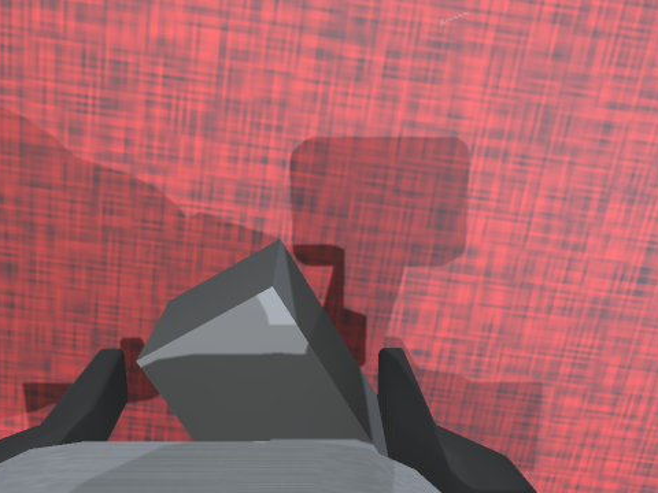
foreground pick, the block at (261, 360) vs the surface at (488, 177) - the block at (261, 360)
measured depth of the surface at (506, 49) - 13.8 centimetres
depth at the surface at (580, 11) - 13.6 centimetres
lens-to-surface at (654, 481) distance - 17.0 centimetres
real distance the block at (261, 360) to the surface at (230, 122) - 5.1 centimetres
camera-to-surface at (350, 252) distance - 15.0 centimetres
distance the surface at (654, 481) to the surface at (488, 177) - 9.1 centimetres
